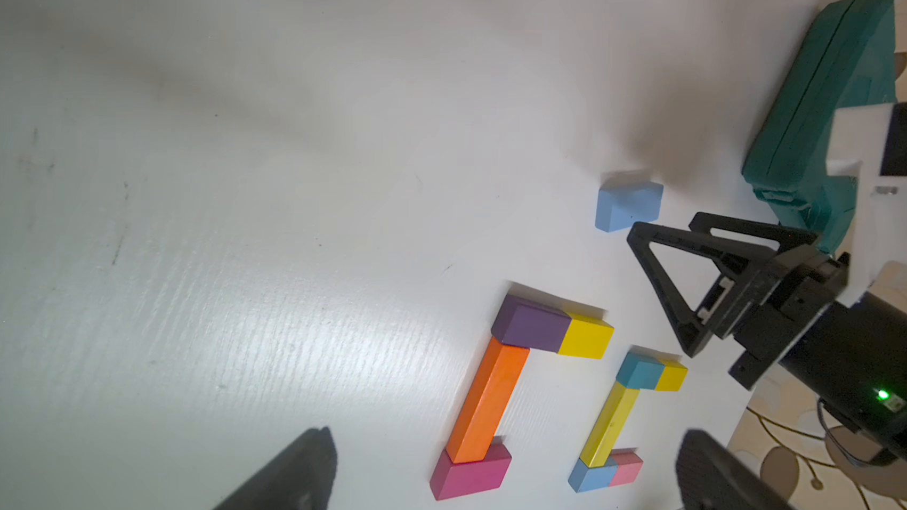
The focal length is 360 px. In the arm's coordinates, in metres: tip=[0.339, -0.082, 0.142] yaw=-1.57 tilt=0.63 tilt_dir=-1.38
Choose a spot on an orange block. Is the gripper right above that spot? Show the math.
Orange block: at (499, 372)
Spot straight below the gripper: (368, 276)
Offset right in the image: about 0.074 m
Offset up in the image: about -0.086 m
Image right, in the arm's axes = (cos(yaw), sin(yaw)) = (cos(-1.57), sin(-1.57)) = (0.001, -1.000)
Image up, in the arm's axes = (-sin(yaw), cos(yaw)) = (1.000, 0.001)
Move = offset right * image right + offset up * image up = 0.074 * (0.001, -1.000) + (-0.086) * (1.000, 0.001) = (-0.086, -0.074) m
New position = tip + move = (0.339, -0.082) + (-0.086, -0.074) = (0.253, -0.156) m
Distance to move = sqrt((-0.086)^2 + (-0.074)^2) = 0.113 m
Lined up (within 0.02 m)? 0.113 >= 0.02, so no
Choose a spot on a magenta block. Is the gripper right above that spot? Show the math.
Magenta block: at (460, 479)
Spot straight below the gripper: (368, 276)
Offset right in the image: about 0.040 m
Offset up in the image: about -0.160 m
Image right, in the arm's axes = (cos(yaw), sin(yaw)) = (cos(-1.57), sin(-1.57)) = (0.001, -1.000)
Image up, in the arm's axes = (-sin(yaw), cos(yaw)) = (1.000, 0.001)
Move = offset right * image right + offset up * image up = 0.040 * (0.001, -1.000) + (-0.160) * (1.000, 0.001) = (-0.160, -0.040) m
New position = tip + move = (0.339, -0.082) + (-0.160, -0.040) = (0.179, -0.122) m
Distance to move = sqrt((-0.160)^2 + (-0.040)^2) = 0.165 m
Lined up (within 0.02 m)? 0.165 >= 0.02, so no
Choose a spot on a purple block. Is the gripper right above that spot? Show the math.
Purple block: at (531, 325)
Spot straight below the gripper: (368, 276)
Offset right in the image: about 0.099 m
Offset up in the image: about -0.057 m
Image right, in the arm's axes = (cos(yaw), sin(yaw)) = (cos(-1.57), sin(-1.57)) = (0.001, -1.000)
Image up, in the arm's axes = (-sin(yaw), cos(yaw)) = (1.000, 0.001)
Move = offset right * image right + offset up * image up = 0.099 * (0.001, -1.000) + (-0.057) * (1.000, 0.001) = (-0.057, -0.099) m
New position = tip + move = (0.339, -0.082) + (-0.057, -0.099) = (0.282, -0.181) m
Distance to move = sqrt((-0.057)^2 + (-0.099)^2) = 0.114 m
Lined up (within 0.02 m)? 0.114 >= 0.02, so no
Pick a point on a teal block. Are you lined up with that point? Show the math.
Teal block: at (641, 370)
Spot straight below the gripper: (368, 276)
Offset right in the image: about 0.244 m
Offset up in the image: about -0.159 m
Image right, in the arm's axes = (cos(yaw), sin(yaw)) = (cos(-1.57), sin(-1.57)) = (0.001, -1.000)
Image up, in the arm's axes = (-sin(yaw), cos(yaw)) = (1.000, 0.001)
Move = offset right * image right + offset up * image up = 0.244 * (0.001, -1.000) + (-0.159) * (1.000, 0.001) = (-0.159, -0.244) m
New position = tip + move = (0.339, -0.082) + (-0.159, -0.244) = (0.180, -0.326) m
Distance to move = sqrt((-0.159)^2 + (-0.244)^2) = 0.291 m
Lined up (within 0.02 m)? 0.291 >= 0.02, so no
